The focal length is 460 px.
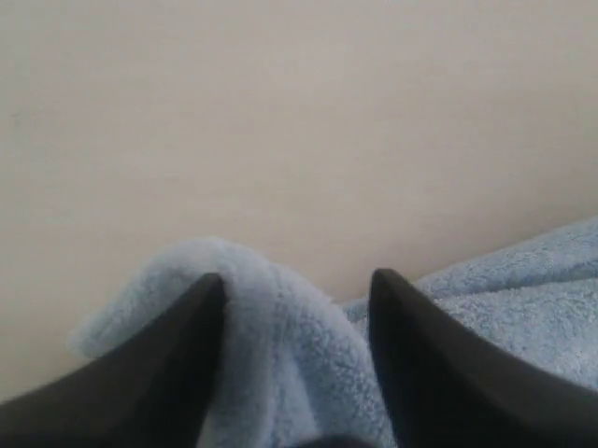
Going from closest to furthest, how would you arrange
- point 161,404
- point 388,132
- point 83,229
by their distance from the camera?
1. point 161,404
2. point 83,229
3. point 388,132

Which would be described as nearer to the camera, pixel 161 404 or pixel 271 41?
pixel 161 404

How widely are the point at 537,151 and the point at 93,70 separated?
0.24 metres

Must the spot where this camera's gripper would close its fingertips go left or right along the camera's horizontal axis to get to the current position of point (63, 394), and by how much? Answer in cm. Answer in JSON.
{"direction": "left", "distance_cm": 3.3}

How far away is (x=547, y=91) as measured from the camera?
271 mm

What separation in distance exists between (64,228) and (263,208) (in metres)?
0.09

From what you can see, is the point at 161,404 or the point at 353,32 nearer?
the point at 161,404

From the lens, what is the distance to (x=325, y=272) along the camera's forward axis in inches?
8.50

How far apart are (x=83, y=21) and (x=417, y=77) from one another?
0.18m

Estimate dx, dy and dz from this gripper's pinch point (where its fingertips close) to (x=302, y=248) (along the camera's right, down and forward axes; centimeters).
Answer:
(0.1, -1.0, 9.9)

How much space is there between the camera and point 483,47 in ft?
0.90

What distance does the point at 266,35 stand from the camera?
25.6cm

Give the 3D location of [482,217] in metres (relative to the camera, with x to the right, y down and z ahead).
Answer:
(0.095, 0.008, 0.237)

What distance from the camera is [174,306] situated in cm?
9.5

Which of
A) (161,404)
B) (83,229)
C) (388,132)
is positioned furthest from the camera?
(388,132)

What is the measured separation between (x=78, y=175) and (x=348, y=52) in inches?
6.12

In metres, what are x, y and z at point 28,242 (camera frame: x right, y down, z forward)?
(-0.118, 0.017, 0.204)

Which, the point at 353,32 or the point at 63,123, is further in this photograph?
the point at 353,32

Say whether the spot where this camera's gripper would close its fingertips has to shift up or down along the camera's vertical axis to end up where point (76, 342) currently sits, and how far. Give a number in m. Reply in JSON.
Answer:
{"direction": "down", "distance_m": 0.025}

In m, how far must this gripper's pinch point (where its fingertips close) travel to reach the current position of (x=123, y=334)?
0.09

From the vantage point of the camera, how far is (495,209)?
239 millimetres

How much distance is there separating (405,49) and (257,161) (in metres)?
0.11

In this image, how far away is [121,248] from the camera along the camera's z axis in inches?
8.12

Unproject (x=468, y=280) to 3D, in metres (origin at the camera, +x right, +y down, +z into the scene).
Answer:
(0.082, 0.037, 0.220)

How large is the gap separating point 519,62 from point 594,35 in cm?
6.1

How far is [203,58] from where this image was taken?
9.70 inches

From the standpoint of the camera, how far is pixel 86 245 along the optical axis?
0.673 feet
